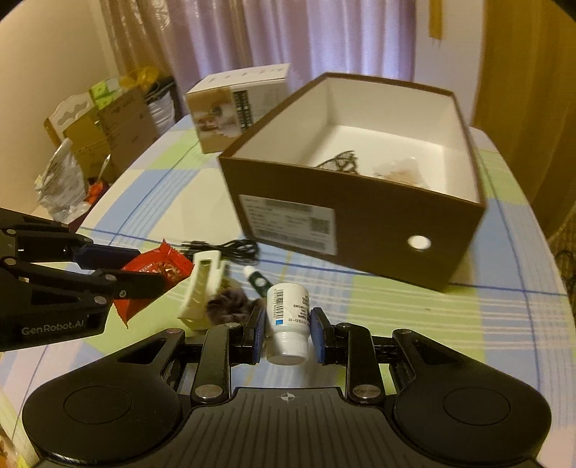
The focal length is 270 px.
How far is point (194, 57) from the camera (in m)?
1.194
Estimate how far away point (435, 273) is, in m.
0.237
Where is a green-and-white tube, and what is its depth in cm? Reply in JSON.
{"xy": [257, 279], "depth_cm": 27.7}
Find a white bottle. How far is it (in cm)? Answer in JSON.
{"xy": [290, 320], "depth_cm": 13.1}
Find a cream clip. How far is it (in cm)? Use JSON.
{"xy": [203, 292], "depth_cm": 26.1}
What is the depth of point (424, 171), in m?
0.386
